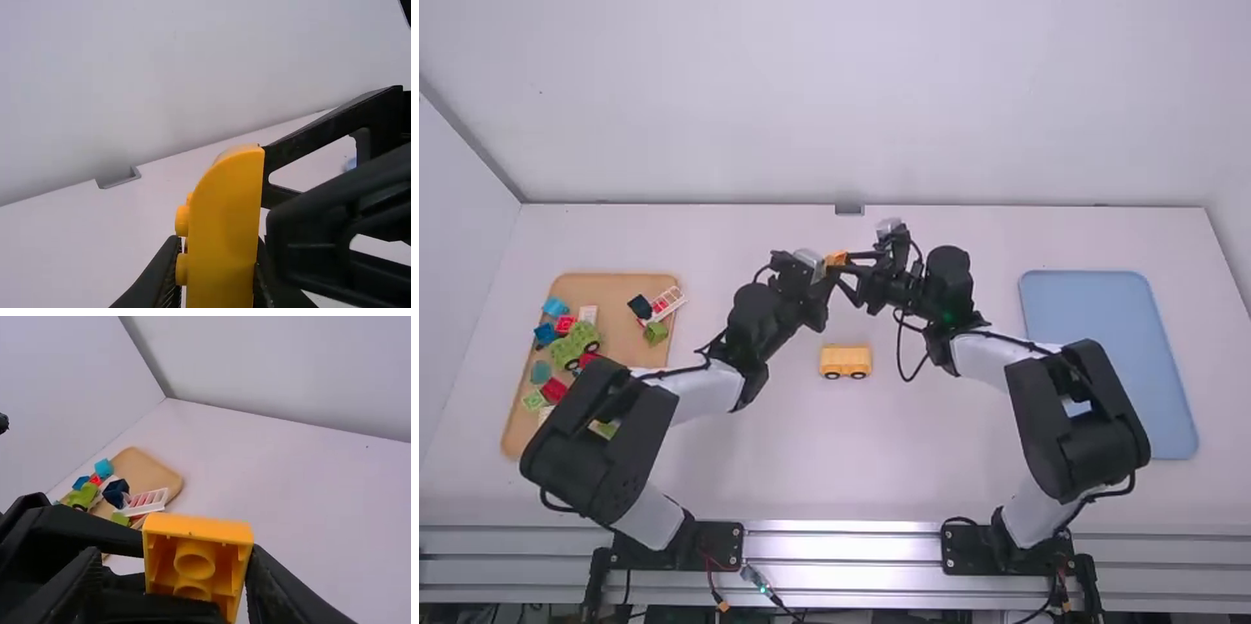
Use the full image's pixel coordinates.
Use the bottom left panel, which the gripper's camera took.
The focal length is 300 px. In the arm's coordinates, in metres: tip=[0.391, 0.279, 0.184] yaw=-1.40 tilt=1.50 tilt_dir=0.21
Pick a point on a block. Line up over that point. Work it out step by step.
Block: pixel (198, 552)
Where the gripper would land: (172, 561)
Gap right in the picture ≈ 0.011 m
Gap up in the picture ≈ -0.003 m
Picture right, in the arm's axes = (cos(yaw), sin(yaw)) = (cos(-1.40), sin(-1.40)) = (0.170, -0.985)
Picture up, in the arm's axes = (-sin(yaw), cos(yaw)) = (0.985, 0.170)
Move = gap right * picture right + gap up * picture up = 0.011 * (0.170, -0.985) + (-0.003) * (0.985, 0.170) = (-0.001, -0.011) m
Goal = tip + move = (0.391, 0.279) + (-0.001, -0.011) = (0.390, 0.268) m
Distance to move = sqrt((-0.001)^2 + (-0.011)^2) = 0.011 m
Lined up already (within 0.02 m)? 0.011 < 0.02, so yes
